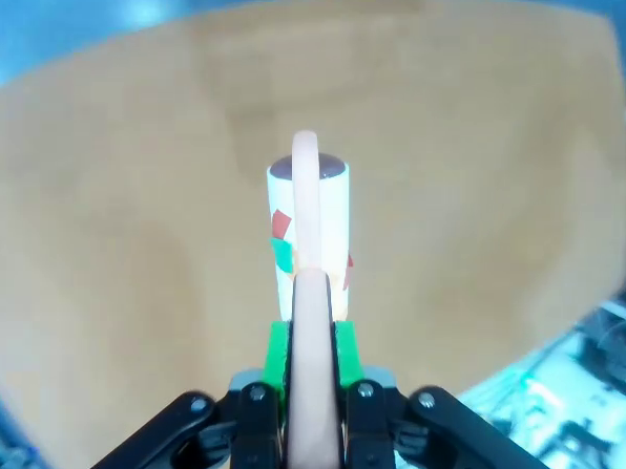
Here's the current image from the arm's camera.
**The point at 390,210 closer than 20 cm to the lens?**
No

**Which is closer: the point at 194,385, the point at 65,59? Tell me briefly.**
Closer: the point at 65,59

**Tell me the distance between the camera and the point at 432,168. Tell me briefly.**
Roughly 44.5 cm from the viewpoint.

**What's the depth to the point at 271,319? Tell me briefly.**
The depth is 42.7 cm.

